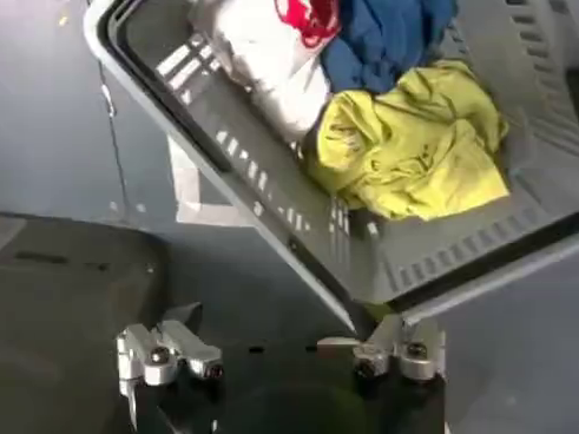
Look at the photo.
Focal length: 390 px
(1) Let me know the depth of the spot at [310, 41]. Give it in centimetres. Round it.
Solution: Looks like 39 cm.
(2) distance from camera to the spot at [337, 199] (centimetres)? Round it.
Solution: I'd estimate 51 cm.
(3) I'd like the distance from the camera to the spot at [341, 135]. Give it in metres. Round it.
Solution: About 0.44 m.
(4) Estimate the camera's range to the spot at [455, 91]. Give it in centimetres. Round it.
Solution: Looks like 44 cm.
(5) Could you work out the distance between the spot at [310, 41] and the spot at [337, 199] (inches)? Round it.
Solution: About 8 in.
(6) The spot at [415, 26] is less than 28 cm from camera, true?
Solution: No
